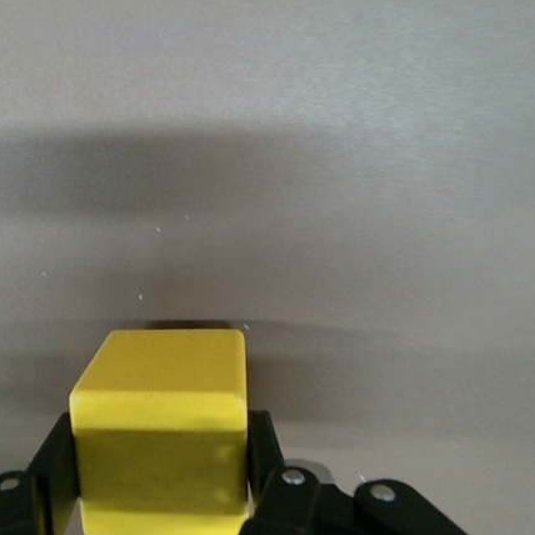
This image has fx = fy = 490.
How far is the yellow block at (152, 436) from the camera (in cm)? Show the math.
Actual size ~ 5.0 cm
Edge pixels: (75, 436), (245, 436)
Apparent size = 245 - 75 = 170 px
Distance = focal length * actual size / apparent size = 490 * 5.0 / 170 = 14.4 cm
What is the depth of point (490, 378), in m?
0.185
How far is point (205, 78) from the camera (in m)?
0.171
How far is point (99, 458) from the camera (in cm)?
14.2
